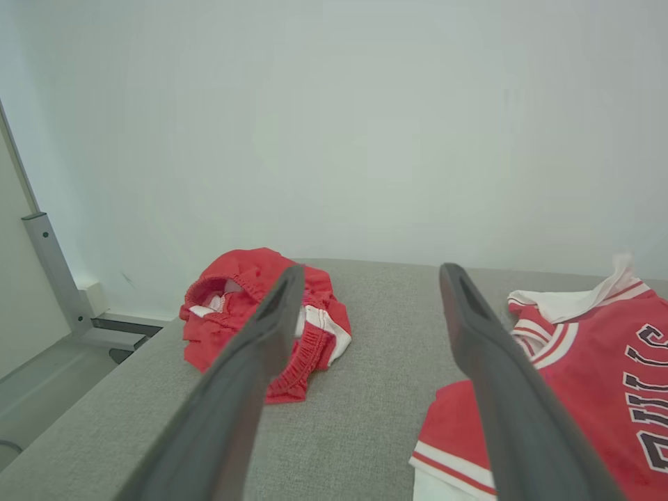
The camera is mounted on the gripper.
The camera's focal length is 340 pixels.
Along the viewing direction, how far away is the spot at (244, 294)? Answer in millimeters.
372 mm
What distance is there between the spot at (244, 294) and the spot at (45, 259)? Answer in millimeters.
694 mm
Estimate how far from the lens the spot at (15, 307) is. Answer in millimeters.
747 mm
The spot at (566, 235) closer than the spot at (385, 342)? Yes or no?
no
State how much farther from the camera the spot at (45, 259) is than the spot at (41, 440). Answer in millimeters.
514 mm
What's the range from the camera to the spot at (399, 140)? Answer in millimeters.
608 mm
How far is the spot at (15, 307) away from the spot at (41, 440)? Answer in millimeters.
642 mm
